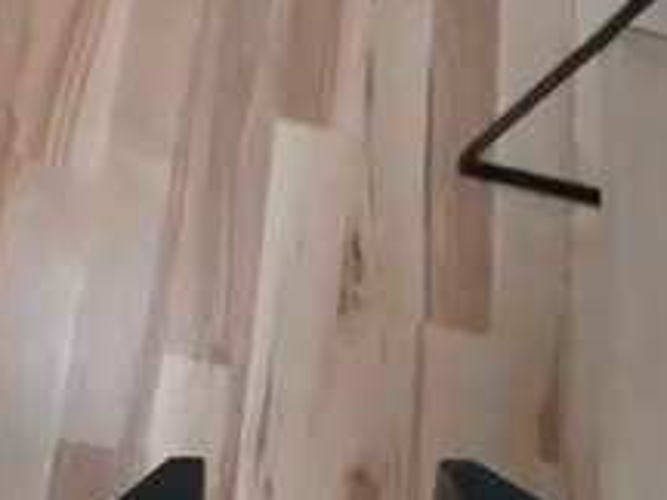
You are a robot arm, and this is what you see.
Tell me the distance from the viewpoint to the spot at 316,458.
~49.4 cm
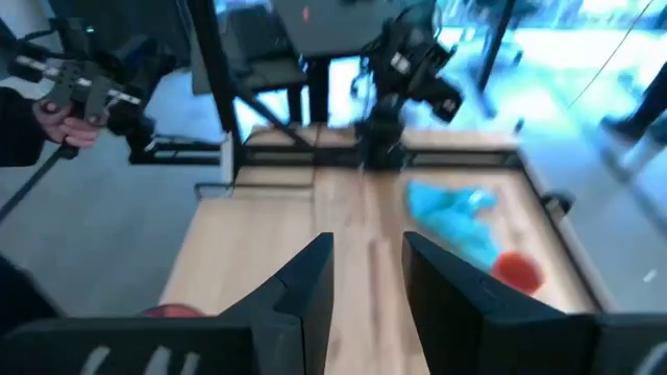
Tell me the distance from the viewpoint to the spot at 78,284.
~155.0 cm
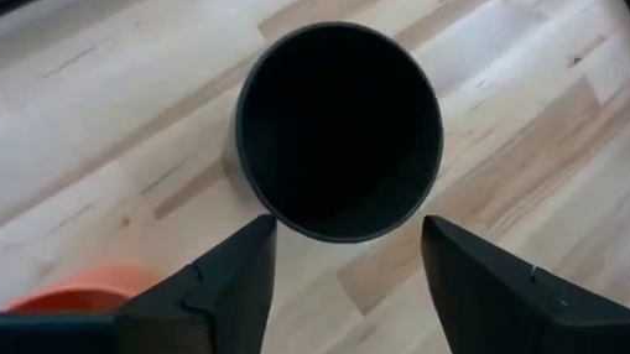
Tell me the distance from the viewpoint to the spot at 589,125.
~35.2 cm
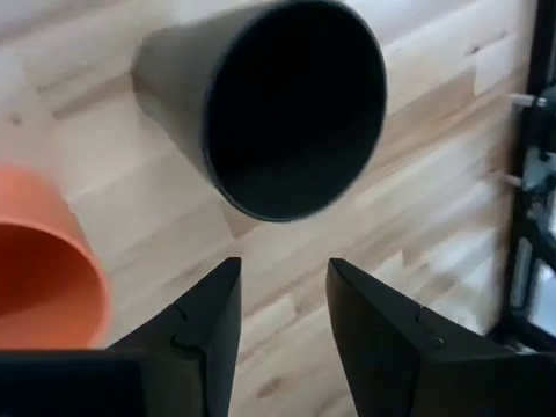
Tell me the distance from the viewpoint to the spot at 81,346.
~14.9 cm
